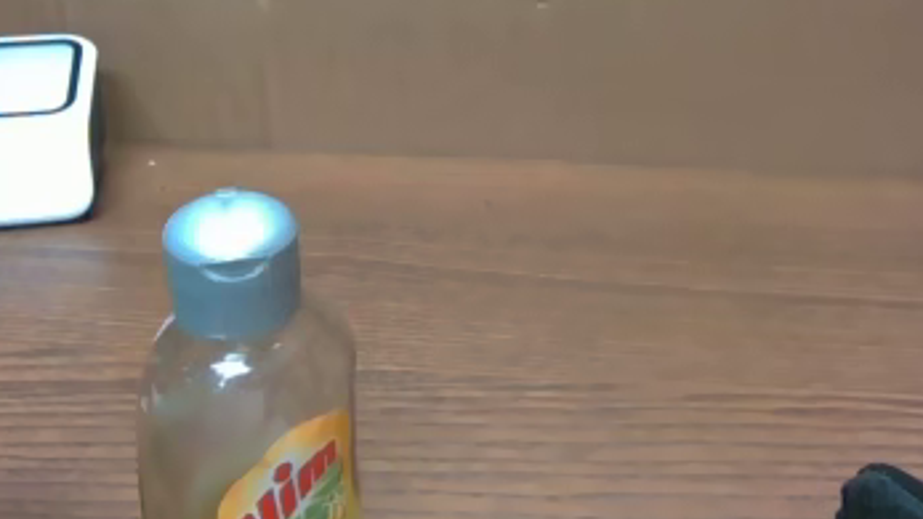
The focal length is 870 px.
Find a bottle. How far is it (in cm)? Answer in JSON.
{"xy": [248, 443], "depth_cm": 20.5}
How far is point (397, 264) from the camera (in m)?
0.498
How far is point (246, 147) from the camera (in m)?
0.648
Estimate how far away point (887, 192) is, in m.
0.589
